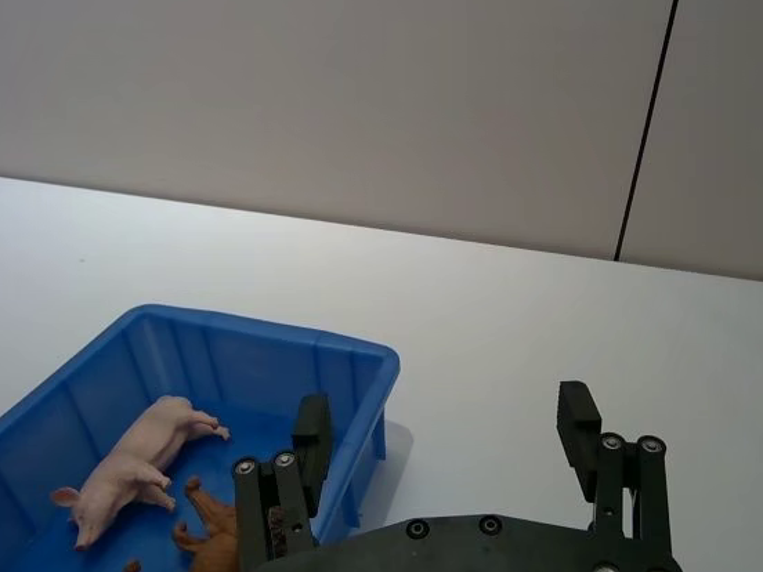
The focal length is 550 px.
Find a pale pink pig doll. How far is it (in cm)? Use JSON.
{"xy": [129, 474], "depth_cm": 29.1}
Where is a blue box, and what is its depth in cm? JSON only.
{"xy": [245, 370], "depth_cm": 34.6}
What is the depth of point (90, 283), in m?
0.488
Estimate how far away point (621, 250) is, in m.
0.537
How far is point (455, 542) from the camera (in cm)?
10.8
